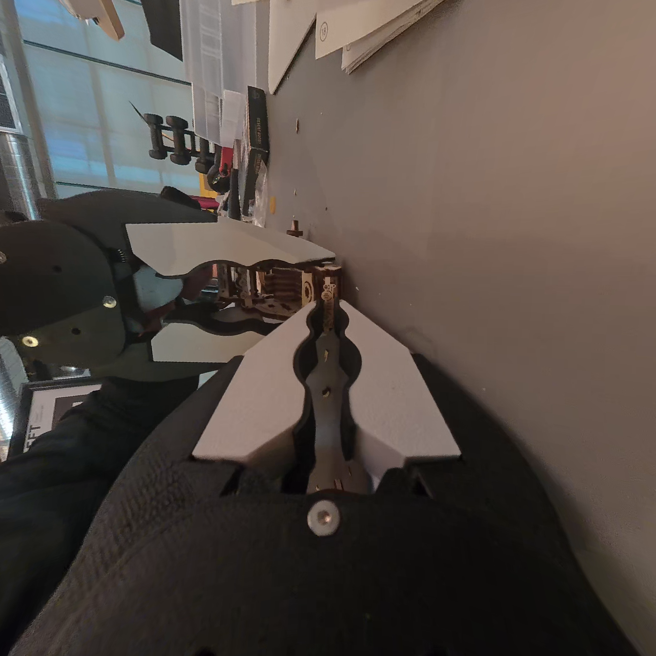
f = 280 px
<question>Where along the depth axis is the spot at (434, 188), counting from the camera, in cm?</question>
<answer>9.5 centimeters</answer>
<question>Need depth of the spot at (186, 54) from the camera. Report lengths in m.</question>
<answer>0.385 meters</answer>
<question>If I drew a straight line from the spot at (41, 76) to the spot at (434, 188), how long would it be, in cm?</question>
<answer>585.7 centimeters</answer>
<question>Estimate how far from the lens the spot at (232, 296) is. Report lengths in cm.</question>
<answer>19.7 centimeters</answer>
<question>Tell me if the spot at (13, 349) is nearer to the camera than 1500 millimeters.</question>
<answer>no</answer>
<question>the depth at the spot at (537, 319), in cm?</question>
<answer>6.6 centimeters</answer>
